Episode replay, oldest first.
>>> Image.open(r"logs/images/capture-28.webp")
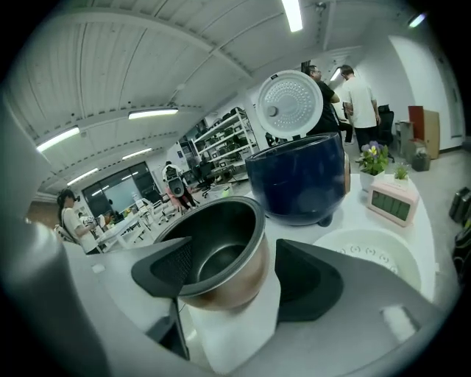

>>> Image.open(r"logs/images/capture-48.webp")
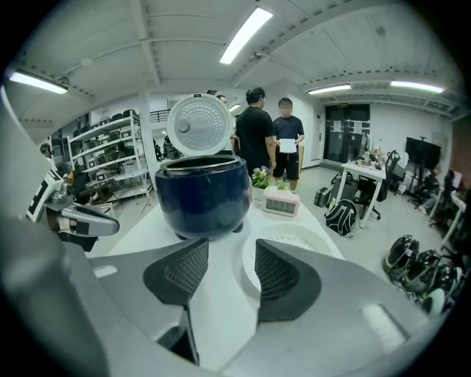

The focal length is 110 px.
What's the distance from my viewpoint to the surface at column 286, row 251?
75 mm

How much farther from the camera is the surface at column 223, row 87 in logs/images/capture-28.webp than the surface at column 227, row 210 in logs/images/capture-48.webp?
2285 mm

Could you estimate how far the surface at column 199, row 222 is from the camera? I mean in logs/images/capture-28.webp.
284 mm

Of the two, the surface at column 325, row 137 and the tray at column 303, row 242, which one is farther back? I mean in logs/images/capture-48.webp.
the surface at column 325, row 137

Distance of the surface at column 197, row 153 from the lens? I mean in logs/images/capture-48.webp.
443 mm

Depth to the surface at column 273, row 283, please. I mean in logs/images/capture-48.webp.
73 mm

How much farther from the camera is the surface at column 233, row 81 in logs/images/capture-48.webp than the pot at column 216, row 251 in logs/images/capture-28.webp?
2183 mm

